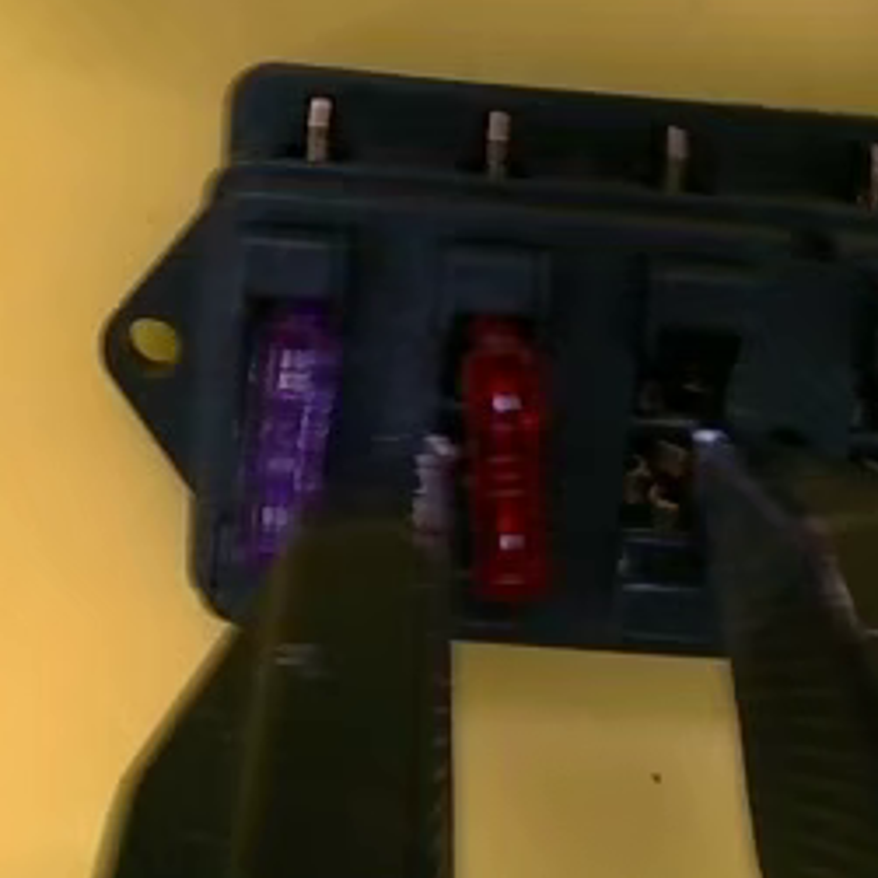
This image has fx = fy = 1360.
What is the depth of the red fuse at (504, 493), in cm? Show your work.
Physical size ≈ 2.1 cm
Opposite edges: (500, 319), (507, 599)
Size in the image = √((507 − 500)² + (599 − 319)²) = 280 px
Distance = focal length × physical size / size in the image = 1360 × 2.1 / 280 = 10.2 cm
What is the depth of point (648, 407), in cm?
10.4
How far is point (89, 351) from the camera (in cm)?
11.6
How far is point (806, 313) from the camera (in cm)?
10.2
